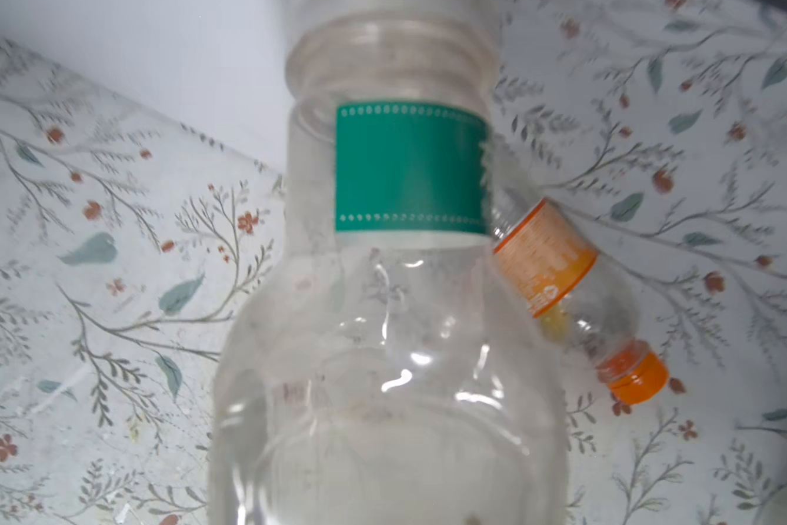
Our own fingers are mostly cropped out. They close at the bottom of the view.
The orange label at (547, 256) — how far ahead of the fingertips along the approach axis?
In the gripper's forward direction, the gap from the tips to the orange label at (547, 256) measures 0.13 metres.
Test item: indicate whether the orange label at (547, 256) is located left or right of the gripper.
The orange label at (547, 256) lies to the gripper's right.
